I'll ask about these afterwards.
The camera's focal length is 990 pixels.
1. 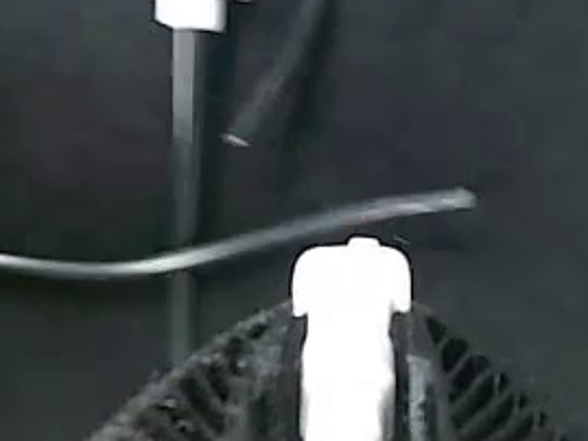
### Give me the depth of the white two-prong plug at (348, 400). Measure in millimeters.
around 123 millimeters

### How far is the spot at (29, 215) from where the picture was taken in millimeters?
around 241 millimeters

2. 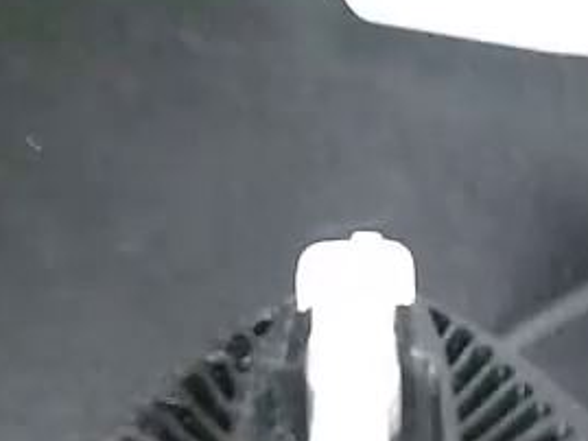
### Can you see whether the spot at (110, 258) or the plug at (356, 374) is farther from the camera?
the spot at (110, 258)

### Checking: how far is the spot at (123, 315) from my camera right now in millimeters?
around 208 millimeters

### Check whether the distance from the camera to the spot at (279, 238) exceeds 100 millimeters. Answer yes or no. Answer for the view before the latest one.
yes

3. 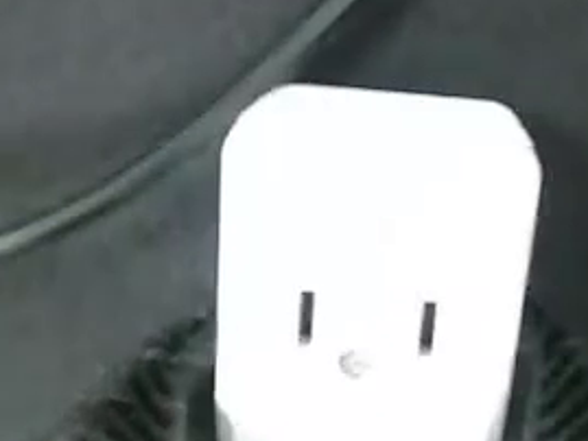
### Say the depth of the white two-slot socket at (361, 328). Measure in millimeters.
around 106 millimeters

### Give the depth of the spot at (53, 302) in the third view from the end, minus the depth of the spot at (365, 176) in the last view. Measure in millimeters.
145 millimeters

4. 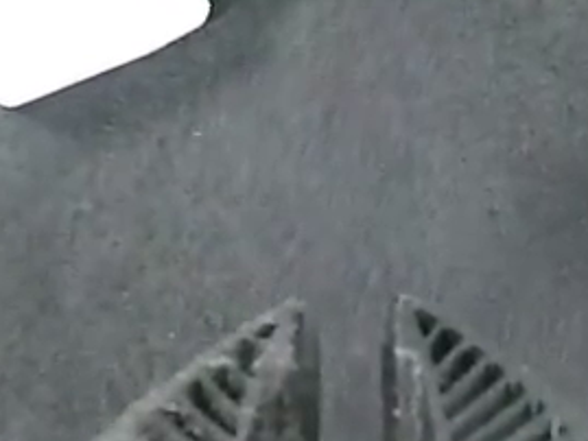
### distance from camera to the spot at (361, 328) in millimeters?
around 207 millimeters

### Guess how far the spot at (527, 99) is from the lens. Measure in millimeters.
around 208 millimeters

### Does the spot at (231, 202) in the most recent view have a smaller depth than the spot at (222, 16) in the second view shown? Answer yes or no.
no

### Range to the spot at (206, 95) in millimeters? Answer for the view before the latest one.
around 119 millimeters

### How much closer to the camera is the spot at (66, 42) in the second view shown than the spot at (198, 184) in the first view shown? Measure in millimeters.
57 millimeters

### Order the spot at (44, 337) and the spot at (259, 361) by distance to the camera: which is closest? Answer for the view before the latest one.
the spot at (259, 361)

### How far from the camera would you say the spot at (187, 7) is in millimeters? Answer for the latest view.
around 205 millimeters

